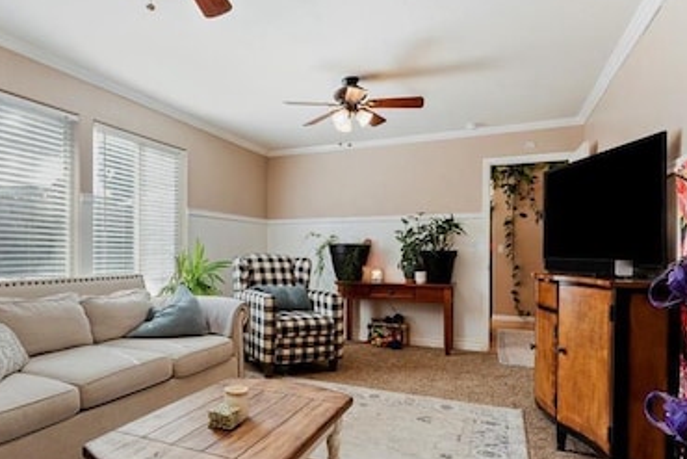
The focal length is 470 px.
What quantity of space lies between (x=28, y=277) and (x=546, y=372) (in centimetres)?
337

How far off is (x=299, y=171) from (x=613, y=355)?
438 cm

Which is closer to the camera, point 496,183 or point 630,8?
point 630,8

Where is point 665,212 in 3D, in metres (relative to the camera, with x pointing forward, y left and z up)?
(2.35, -1.38, 0.06)

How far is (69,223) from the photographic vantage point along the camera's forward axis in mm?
3224

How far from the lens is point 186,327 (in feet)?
10.1

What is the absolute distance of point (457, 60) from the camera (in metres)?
3.51

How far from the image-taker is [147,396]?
2.36m

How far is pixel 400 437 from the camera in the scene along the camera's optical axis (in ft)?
8.70

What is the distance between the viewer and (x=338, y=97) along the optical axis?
144 inches

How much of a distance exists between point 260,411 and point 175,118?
3.42 metres

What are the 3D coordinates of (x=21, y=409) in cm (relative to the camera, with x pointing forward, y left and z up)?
(165, 130, -73)

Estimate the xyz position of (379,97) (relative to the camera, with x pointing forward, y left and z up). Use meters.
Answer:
(4.19, -0.25, 1.12)

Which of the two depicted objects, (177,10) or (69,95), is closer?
(177,10)

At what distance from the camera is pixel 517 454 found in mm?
2546

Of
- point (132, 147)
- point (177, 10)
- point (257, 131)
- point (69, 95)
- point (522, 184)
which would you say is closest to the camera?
point (177, 10)

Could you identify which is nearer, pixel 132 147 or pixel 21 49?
pixel 21 49

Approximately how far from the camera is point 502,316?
7.75 meters

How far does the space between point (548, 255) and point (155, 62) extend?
3.05 metres

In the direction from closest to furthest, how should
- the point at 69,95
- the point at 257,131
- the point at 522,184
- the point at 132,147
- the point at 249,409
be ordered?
the point at 249,409 < the point at 69,95 < the point at 132,147 < the point at 257,131 < the point at 522,184

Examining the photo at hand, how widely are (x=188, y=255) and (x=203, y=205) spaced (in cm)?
60

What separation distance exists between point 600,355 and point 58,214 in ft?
11.3

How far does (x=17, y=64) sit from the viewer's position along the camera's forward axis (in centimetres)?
281
